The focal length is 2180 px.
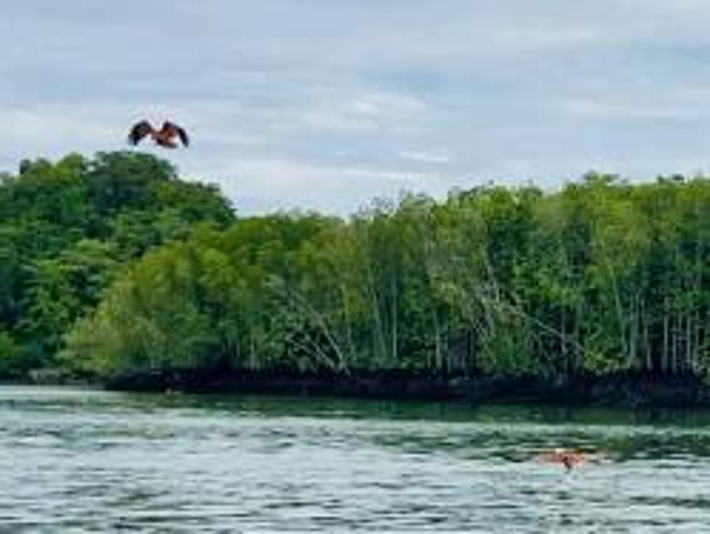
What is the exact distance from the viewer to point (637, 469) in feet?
200

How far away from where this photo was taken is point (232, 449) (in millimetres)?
73574

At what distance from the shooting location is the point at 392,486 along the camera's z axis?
5262 cm

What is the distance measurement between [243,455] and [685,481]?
18.2m

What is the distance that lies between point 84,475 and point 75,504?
11.2 m

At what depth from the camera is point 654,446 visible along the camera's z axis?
7723 centimetres

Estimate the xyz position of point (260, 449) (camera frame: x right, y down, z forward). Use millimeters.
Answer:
(-3049, 6027, 73519)

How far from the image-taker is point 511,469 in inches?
2400

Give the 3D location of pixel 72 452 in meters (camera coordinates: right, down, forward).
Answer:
(-8.95, 5.92, 72.05)

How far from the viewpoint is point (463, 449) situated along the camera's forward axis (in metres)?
74.5

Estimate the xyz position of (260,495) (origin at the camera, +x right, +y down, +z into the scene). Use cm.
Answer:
(-206, 509, 4971)

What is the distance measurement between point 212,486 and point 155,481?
2.86 metres

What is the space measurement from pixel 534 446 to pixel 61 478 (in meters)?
24.4

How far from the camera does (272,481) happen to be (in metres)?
55.2

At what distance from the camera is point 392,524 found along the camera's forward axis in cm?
4115

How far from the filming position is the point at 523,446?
252 ft
